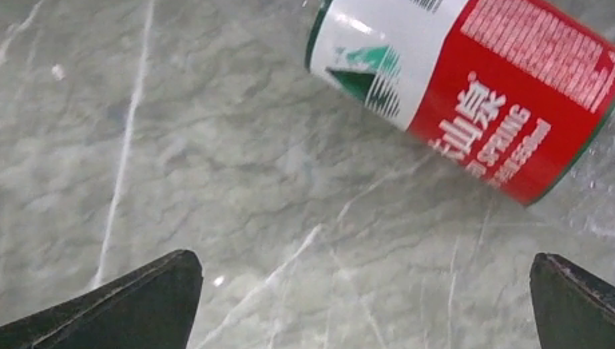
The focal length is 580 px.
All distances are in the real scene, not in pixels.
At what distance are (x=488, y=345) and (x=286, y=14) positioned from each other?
0.148 meters

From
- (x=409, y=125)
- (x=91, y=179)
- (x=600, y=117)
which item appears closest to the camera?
(x=600, y=117)

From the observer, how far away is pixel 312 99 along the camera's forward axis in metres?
0.238

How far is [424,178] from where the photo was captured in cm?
23.1

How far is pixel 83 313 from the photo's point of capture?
10.6 centimetres

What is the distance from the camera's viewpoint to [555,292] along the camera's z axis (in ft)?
0.402

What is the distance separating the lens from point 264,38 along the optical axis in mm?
210

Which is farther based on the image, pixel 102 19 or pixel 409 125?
pixel 102 19

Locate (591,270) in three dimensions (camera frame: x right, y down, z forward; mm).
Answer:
(115, 39, 220)

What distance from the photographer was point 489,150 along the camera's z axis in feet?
0.585

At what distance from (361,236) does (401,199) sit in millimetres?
22

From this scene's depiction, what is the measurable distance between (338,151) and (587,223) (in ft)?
0.327

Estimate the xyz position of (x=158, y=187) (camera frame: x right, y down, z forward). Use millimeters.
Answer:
(-59, 6, 246)

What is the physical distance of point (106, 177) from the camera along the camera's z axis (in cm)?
24.9

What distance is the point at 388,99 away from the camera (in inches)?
7.35

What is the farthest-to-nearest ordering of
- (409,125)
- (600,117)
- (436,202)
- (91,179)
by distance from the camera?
(91,179), (436,202), (409,125), (600,117)

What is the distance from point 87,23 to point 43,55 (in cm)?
2.2

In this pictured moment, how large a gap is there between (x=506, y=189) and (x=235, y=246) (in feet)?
0.364

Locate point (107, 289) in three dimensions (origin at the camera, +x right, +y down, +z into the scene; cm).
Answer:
(-3.9, 2.3, 12.0)

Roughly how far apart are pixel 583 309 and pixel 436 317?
5.07 inches

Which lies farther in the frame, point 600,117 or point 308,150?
point 308,150

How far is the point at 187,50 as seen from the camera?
0.807ft
